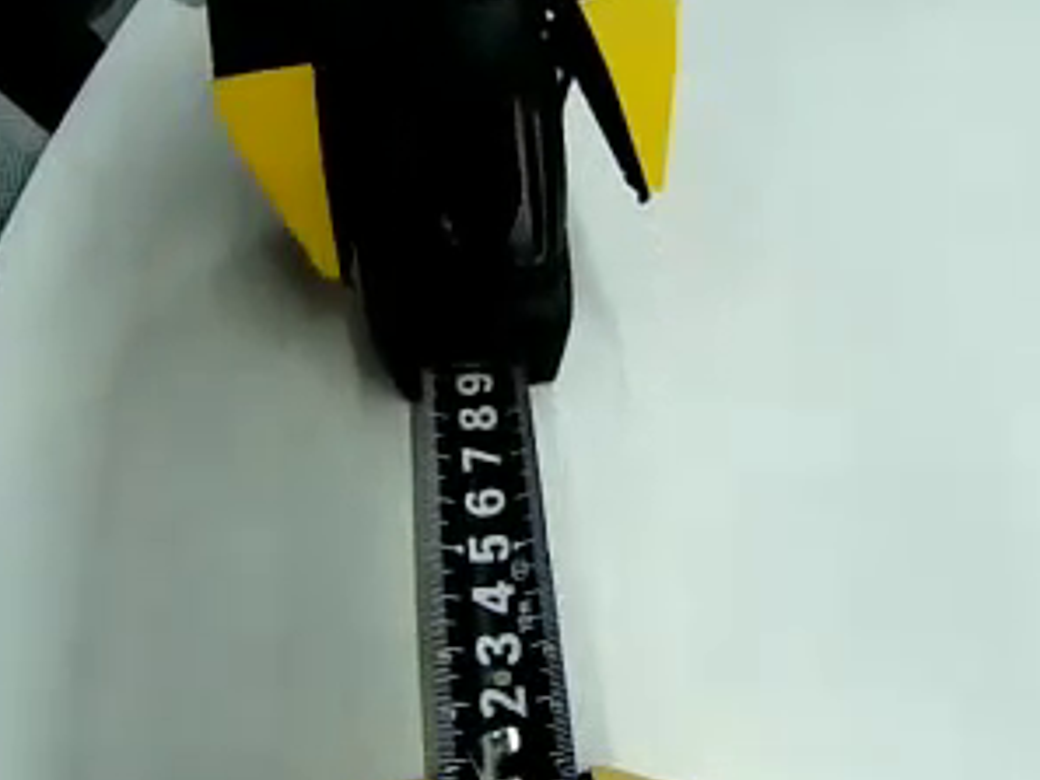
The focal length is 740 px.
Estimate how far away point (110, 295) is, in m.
0.195
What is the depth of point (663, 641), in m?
0.137
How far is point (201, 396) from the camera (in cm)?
17.3
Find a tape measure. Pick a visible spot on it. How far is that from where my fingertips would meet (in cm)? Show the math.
Where the fingertips would meet: at (543, 773), depth ≈ 12.5 cm
Tape measure: at (502, 757), depth ≈ 11.8 cm
Ahead = object depth - fingertip depth = 11.8 - 12.5 = -0.7 cm
Right of the fingertips ≈ -0.7 cm
Down from the fingertips ≈ -0.7 cm
Straight-line distance = √(ahead² + right² + down²) = √((-0.7)² + (-0.7)² + (-0.7)²) = 1.2 cm
